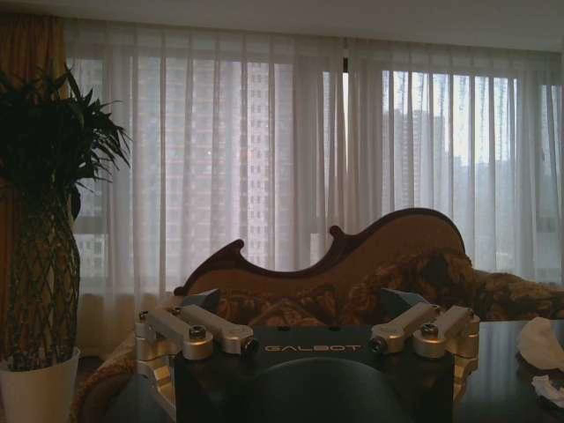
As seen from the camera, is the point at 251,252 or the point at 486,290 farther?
the point at 251,252

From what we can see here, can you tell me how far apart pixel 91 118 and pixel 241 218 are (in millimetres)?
1154

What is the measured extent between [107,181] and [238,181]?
34.38 inches

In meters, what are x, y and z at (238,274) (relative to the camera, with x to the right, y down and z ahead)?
(-0.243, 0.324, 1.913)

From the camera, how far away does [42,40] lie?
2253 mm

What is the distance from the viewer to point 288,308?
1.64 metres

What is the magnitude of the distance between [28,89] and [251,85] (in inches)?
55.11

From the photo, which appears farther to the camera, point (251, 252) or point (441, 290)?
point (251, 252)

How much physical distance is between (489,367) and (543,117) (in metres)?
3.19

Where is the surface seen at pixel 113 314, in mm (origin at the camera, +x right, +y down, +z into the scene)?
(-1203, 701, 2454)

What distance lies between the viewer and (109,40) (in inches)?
95.95

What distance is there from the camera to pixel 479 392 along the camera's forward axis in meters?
0.46

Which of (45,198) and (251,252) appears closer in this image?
(45,198)

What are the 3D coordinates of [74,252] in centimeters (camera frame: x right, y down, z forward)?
(-104.7, 18.6, 173.6)

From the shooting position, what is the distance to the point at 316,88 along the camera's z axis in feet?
8.63

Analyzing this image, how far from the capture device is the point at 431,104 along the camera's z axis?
2774mm

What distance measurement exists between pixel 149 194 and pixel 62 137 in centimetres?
87.8

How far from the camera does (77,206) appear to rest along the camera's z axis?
188.9 cm

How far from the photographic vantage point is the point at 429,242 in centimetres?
201.9

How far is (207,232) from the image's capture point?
2520 millimetres

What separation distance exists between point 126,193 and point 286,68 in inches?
58.66
